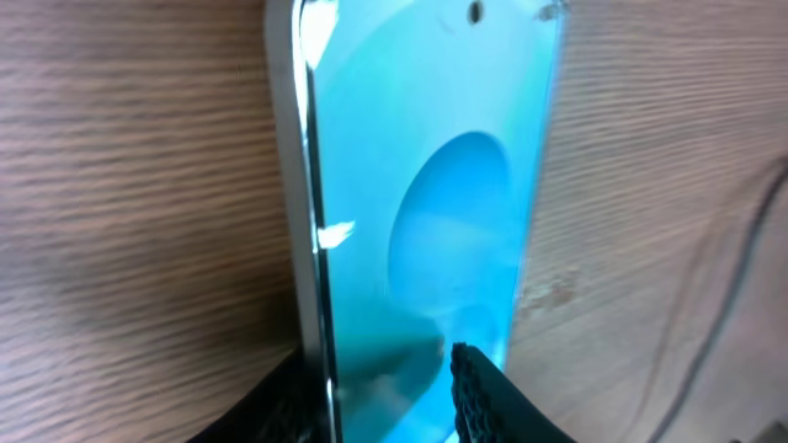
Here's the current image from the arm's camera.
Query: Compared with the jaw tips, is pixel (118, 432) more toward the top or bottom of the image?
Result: Pixel (118, 432) is closer to the bottom edge than the jaw tips.
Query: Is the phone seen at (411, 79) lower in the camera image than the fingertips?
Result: No.
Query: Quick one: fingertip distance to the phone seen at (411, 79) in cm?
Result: I estimate 6.4 cm.
